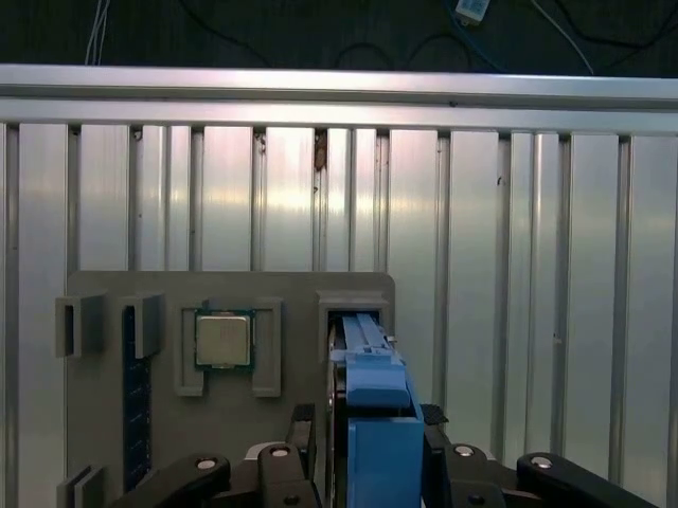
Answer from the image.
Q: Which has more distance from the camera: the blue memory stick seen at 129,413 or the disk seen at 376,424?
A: The blue memory stick.
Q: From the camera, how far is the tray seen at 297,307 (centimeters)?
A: 26.4cm.
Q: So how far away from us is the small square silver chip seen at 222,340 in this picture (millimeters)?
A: 252mm.
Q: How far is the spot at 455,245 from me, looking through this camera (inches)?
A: 10.8in.
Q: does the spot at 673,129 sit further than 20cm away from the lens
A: Yes.
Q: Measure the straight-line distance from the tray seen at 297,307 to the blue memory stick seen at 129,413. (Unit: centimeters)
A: 11.5cm.
